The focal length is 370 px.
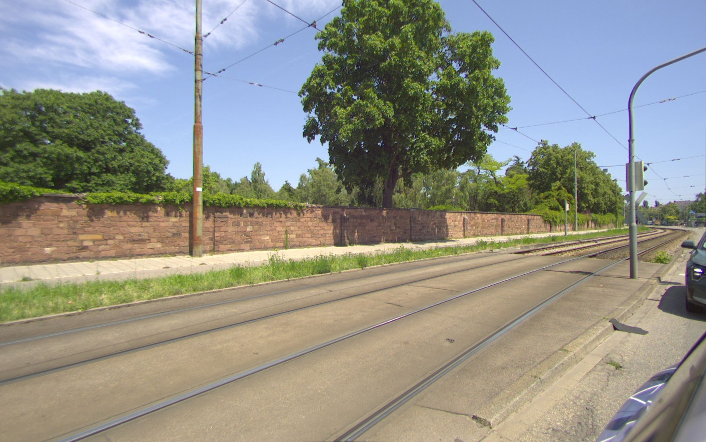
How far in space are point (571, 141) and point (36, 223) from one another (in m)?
91.1

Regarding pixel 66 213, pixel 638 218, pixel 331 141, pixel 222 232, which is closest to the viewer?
pixel 638 218

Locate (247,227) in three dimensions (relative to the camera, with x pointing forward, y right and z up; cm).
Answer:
(1514, -418, -42)

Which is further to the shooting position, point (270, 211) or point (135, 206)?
point (270, 211)

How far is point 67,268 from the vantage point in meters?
9.85

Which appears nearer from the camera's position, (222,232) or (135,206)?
(135,206)

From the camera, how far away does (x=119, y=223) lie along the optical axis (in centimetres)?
1186

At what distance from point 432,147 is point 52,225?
55.3 ft

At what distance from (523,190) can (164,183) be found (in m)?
62.1

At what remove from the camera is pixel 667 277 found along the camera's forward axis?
1024 centimetres

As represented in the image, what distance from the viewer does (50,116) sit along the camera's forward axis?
130 ft

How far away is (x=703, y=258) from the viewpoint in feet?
19.7

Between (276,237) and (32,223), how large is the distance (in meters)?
8.20

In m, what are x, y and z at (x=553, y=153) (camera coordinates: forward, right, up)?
(70.11, 39.41, 11.67)

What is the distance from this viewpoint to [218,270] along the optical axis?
9.41 metres

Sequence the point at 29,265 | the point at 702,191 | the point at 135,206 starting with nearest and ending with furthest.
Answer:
1. the point at 29,265
2. the point at 135,206
3. the point at 702,191

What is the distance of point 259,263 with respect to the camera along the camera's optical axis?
11.6 meters

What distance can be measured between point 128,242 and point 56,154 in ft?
128

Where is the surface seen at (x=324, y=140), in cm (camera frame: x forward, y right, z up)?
(2028, -129, 406)

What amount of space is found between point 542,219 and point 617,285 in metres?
37.0

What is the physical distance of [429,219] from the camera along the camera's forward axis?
24878mm

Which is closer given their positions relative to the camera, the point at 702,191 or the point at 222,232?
the point at 222,232

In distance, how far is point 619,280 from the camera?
882 cm
